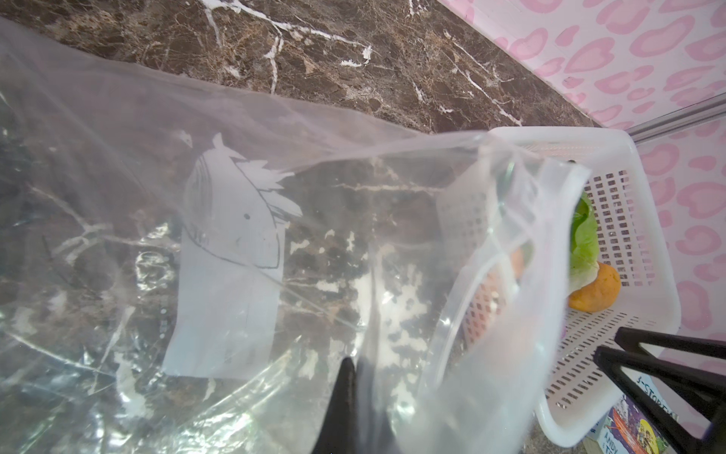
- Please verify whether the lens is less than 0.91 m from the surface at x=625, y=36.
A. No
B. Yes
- B.
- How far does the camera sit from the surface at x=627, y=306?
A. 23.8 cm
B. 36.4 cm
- B.
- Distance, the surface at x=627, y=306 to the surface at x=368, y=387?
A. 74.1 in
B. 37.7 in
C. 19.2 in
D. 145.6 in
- C.
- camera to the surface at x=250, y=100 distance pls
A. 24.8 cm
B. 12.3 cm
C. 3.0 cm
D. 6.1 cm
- A.
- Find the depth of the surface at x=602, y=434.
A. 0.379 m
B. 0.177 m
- A.
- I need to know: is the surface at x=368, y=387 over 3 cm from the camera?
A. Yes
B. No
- A.
